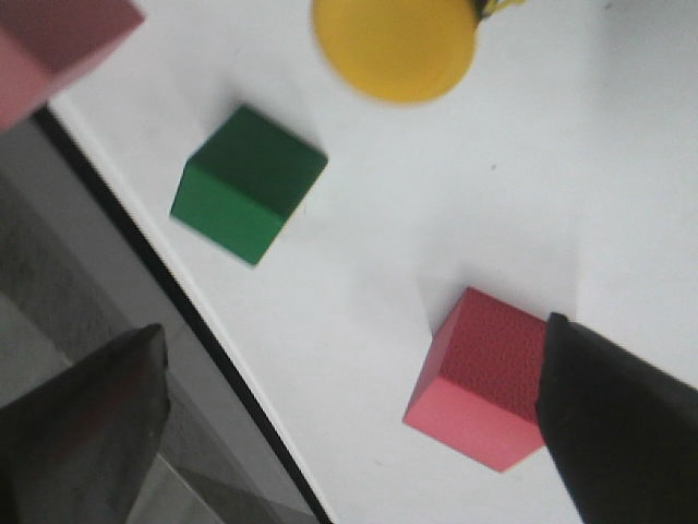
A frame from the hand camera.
Right or left — which way should the gripper go to back away from the green cube seen at (251, 175)? Right.
To get the pink box seen at (476, 392) over to the green cube seen at (251, 175), would it have to go right or left in the image? Left.
Looking at this image, if the gripper moves 26 cm forward, will the fingertips stop short of the green cube seen at (251, 175)? Return a boolean. False
Up or down in the image: which way must the pink box seen at (476, 392) move to reach the green cube seen at (251, 175)? Up.
